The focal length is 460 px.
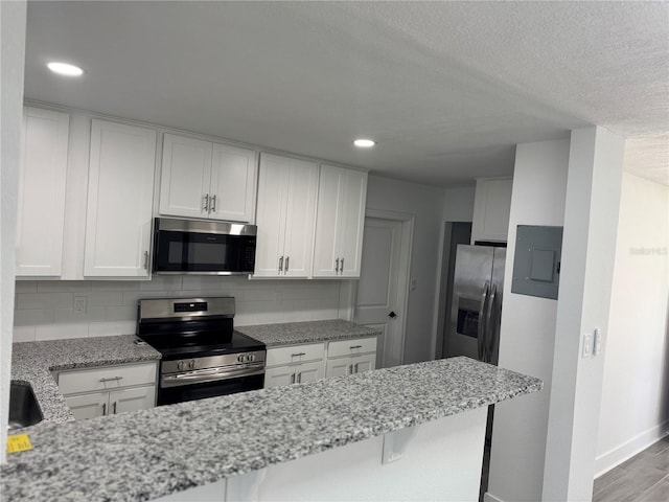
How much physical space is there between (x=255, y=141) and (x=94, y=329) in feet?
5.69

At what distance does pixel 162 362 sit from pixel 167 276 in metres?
0.77

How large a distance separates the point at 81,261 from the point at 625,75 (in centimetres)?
299

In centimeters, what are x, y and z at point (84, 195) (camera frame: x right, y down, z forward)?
(-155, -35, 286)

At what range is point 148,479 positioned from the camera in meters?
0.86

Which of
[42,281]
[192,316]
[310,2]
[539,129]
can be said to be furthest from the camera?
[192,316]

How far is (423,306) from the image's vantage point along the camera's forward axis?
5277 millimetres

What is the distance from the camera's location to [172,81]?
2.13m

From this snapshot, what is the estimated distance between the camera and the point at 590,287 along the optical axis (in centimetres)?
249

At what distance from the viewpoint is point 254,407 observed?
1.21 metres

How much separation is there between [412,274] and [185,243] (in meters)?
2.70

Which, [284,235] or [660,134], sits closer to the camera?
[660,134]

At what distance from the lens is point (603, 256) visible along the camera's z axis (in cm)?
258

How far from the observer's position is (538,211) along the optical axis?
2.81 m

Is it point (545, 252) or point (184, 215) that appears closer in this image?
point (545, 252)

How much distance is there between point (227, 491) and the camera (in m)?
1.12

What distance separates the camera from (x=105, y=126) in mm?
2883

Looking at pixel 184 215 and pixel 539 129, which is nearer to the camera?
pixel 539 129

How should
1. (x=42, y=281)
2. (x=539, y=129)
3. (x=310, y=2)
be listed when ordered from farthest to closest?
(x=42, y=281)
(x=539, y=129)
(x=310, y=2)

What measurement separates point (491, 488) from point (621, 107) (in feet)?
7.76

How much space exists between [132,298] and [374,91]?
2.31 metres

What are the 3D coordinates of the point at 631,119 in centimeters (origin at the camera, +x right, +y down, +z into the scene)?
(147, -65, 228)

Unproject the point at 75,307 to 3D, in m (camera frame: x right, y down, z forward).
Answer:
(-1.74, 0.38, 3.12)
